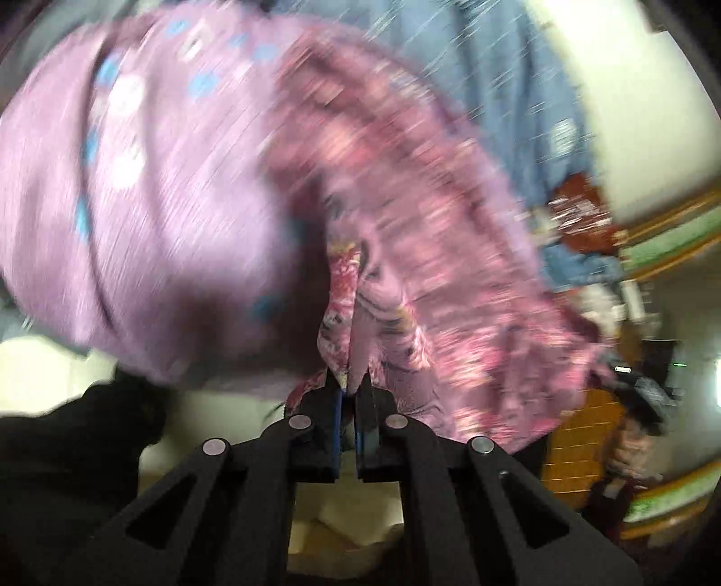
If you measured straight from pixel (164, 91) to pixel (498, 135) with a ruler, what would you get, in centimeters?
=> 68.8
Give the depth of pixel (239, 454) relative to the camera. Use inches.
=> 2.4
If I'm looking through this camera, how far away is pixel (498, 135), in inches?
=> 20.5
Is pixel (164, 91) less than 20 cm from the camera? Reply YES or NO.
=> YES
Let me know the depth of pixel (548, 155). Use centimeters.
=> 55.6
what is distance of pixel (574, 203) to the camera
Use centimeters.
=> 63.2
